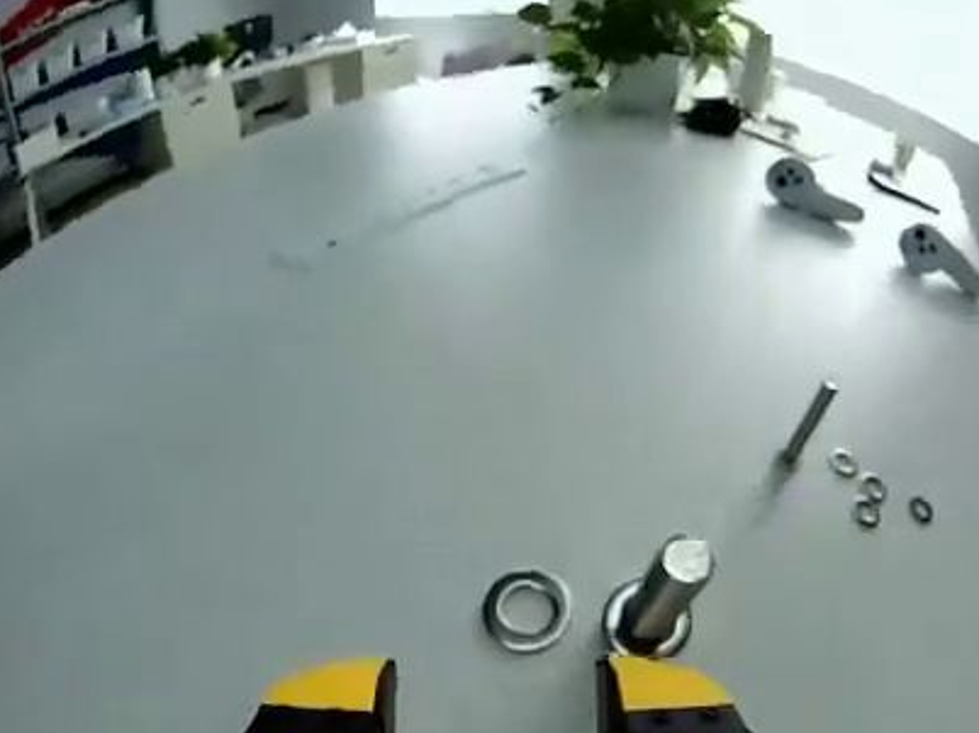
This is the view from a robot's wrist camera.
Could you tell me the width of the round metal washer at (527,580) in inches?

1.4 inches

